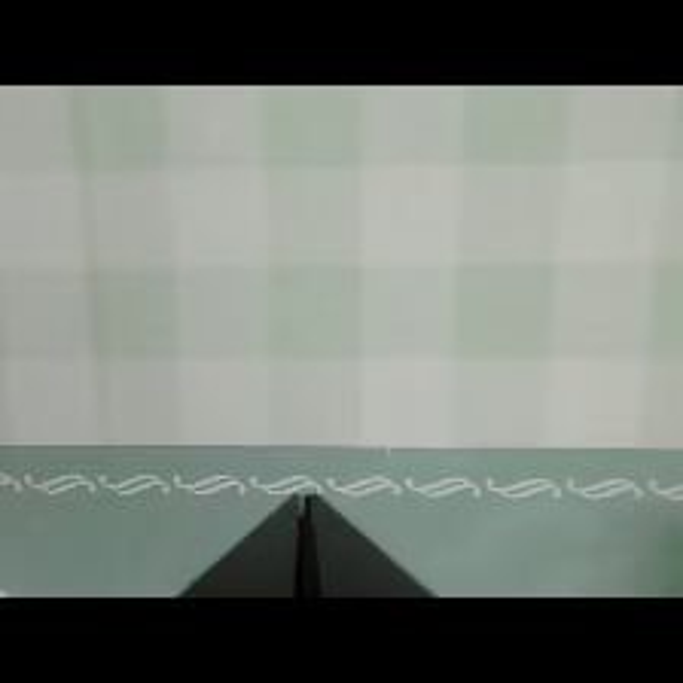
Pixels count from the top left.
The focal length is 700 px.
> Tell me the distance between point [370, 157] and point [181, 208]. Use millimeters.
85 mm
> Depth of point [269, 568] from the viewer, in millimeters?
142 mm
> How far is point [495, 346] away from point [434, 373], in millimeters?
30 mm
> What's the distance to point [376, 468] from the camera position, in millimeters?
332 mm
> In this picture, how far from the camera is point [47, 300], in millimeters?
321 mm
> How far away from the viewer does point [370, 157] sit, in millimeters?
296 mm
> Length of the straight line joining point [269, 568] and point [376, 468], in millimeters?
194 mm
